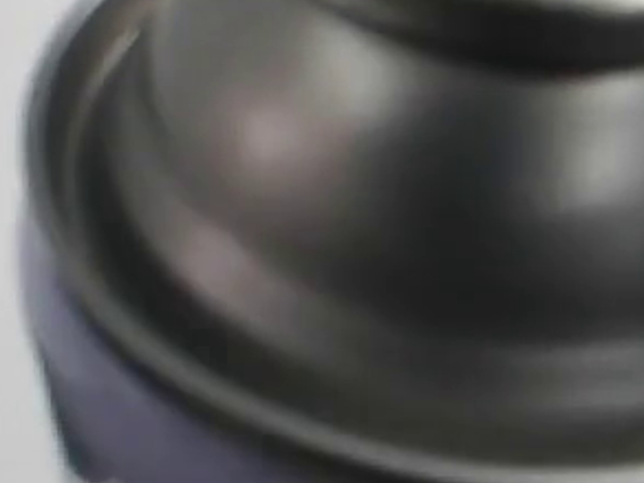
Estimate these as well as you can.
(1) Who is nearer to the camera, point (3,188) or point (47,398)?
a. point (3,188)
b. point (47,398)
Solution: b.
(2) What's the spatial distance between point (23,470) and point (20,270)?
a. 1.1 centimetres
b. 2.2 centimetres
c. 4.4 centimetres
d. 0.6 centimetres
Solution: c.
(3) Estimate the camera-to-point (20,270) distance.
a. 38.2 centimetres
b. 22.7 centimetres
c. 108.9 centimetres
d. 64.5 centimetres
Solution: b.
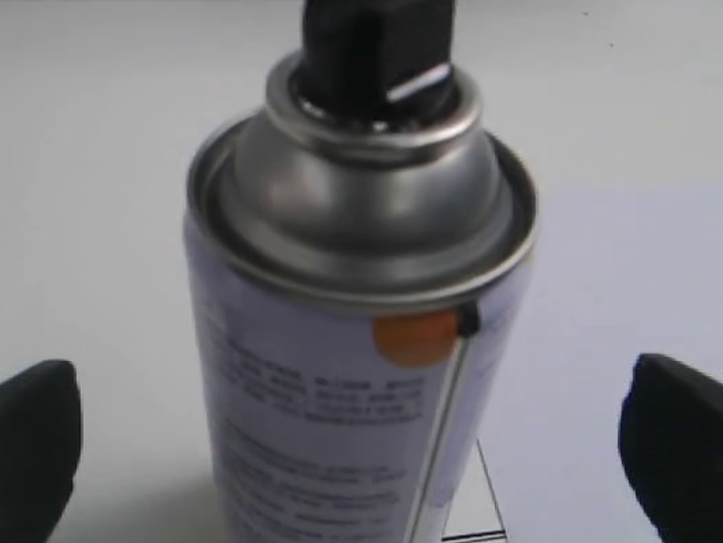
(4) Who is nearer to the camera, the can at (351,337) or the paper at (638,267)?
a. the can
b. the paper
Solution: a.
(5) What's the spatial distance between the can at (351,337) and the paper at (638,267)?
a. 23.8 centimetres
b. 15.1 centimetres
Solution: a.
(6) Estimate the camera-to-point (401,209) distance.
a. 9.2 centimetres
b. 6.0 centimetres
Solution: a.
